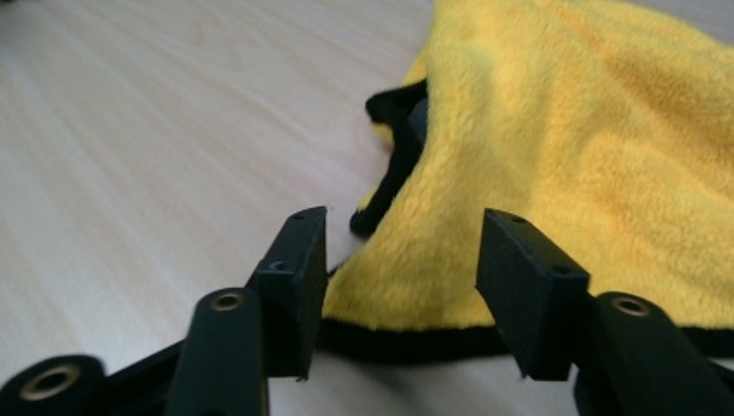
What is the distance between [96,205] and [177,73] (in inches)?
3.55

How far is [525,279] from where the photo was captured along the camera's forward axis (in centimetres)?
7.5

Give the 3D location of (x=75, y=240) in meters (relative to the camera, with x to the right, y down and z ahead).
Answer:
(-0.120, 0.013, 0.154)

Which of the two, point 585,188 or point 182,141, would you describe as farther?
point 182,141

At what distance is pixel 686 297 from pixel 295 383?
0.125 metres

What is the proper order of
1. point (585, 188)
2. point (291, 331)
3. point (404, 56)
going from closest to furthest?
1. point (291, 331)
2. point (585, 188)
3. point (404, 56)

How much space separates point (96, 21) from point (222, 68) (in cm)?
11.2

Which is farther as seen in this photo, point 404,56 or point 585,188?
point 404,56

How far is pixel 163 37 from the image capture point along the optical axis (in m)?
0.234

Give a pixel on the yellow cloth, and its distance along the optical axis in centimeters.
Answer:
(561, 163), 16.2 centimeters

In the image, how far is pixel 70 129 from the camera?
0.625 feet

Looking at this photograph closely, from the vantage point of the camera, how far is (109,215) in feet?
0.524

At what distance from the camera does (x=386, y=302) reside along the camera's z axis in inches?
4.31

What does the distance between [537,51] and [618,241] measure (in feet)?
0.324

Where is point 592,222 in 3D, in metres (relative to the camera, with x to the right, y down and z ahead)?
(0.086, 0.006, 0.143)

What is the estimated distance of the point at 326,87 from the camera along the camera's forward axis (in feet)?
0.660

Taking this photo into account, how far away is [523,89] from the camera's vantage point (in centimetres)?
16.8

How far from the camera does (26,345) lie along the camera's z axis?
13.0cm
